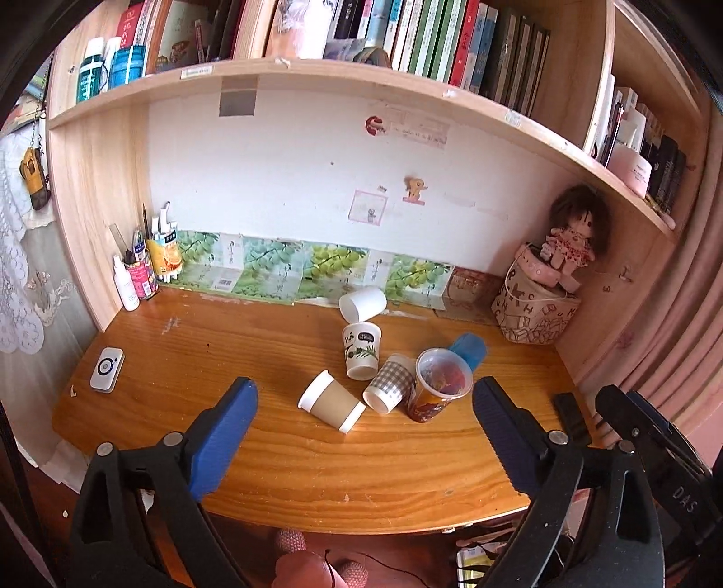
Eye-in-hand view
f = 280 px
Check: the blue cup @ (469, 351) nearer than 0.2m to camera? Reply YES or NO.
NO
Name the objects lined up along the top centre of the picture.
They are books standing upright on a shelf.
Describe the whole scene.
A wooden desk with a shelf above it holds a cluster of cups near its middle, some upright and some lying on their sides. A doll sits on a container at the right, and small bottles and stationery stand at the left. Two dark gripper arms with blue pads reach in from the bottom of the view.
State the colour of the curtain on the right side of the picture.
The curtain is pink.
Work out how far the brown paper cup @ (332, 404) is from the camera's viewpoint. Measure in metres. Leave out the unit.
0.378
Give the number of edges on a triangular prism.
Nine edges
